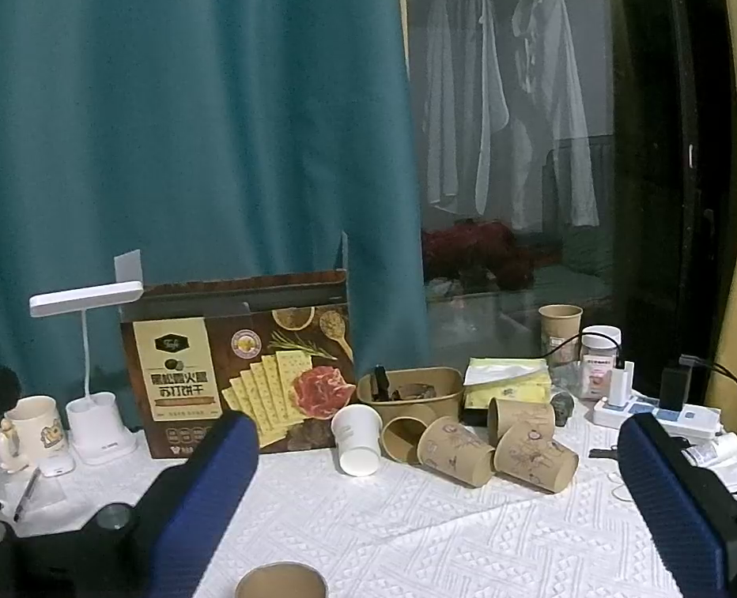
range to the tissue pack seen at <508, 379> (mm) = 680
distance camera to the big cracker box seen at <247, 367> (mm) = 665
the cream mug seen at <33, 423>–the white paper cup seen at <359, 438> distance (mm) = 519
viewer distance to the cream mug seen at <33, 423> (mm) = 612
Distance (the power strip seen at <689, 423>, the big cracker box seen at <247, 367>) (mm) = 633
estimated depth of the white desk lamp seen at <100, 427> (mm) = 684
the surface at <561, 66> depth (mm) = 1136
